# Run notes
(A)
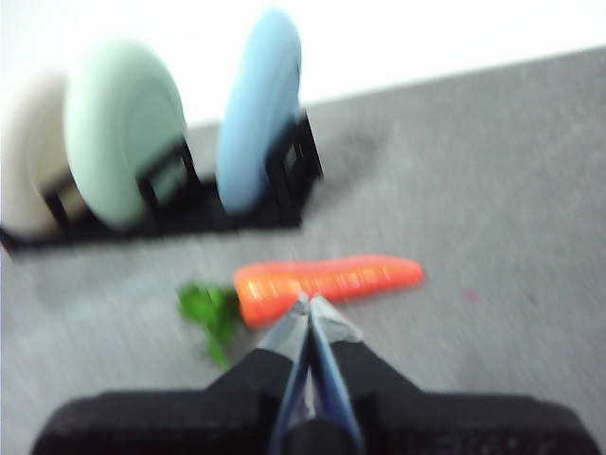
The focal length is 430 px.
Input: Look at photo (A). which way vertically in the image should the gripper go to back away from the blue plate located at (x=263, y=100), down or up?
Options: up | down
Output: down
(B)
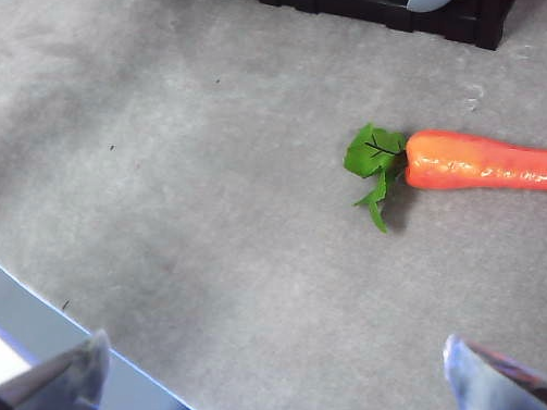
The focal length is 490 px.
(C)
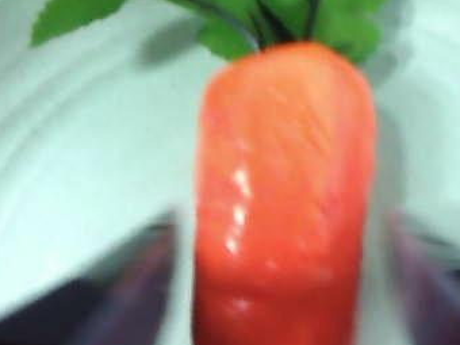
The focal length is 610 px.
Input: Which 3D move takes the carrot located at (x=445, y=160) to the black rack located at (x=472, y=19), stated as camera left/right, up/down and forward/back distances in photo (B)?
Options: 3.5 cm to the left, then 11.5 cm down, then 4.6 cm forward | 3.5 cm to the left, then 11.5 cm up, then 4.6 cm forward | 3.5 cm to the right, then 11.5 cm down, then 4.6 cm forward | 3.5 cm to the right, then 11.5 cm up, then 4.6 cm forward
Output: 3.5 cm to the right, then 11.5 cm up, then 4.6 cm forward
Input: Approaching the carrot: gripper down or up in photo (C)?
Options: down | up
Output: up
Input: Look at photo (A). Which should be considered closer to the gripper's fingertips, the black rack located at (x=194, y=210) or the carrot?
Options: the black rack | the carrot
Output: the carrot
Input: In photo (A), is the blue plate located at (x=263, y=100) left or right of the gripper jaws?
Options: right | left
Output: left
